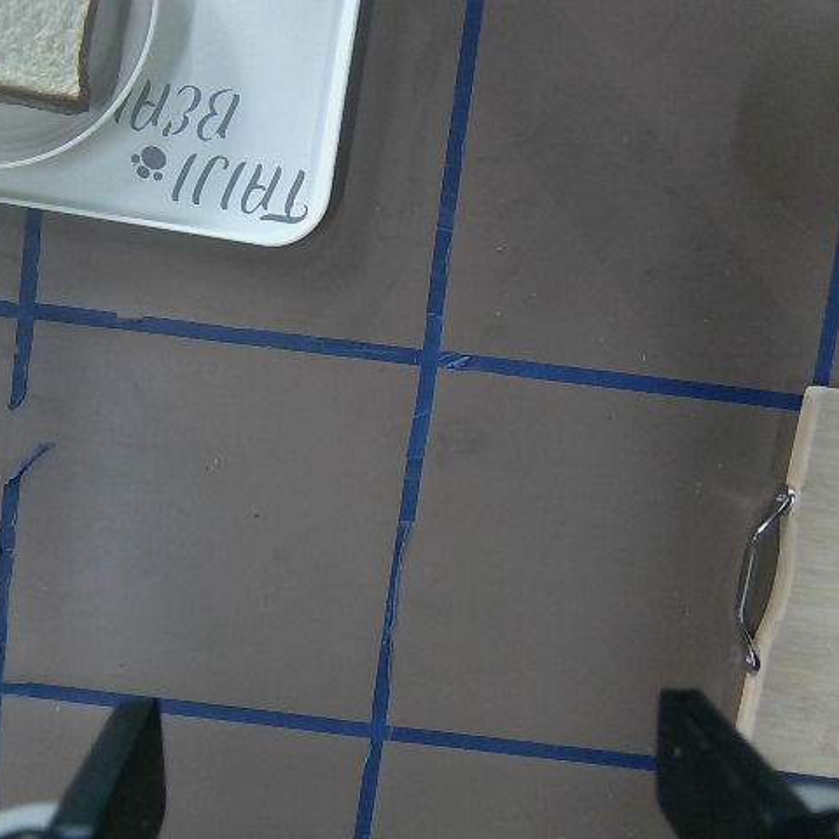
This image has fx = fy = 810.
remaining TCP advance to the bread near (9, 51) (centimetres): 29.7
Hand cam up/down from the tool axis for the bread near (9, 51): up
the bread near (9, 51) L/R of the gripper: left
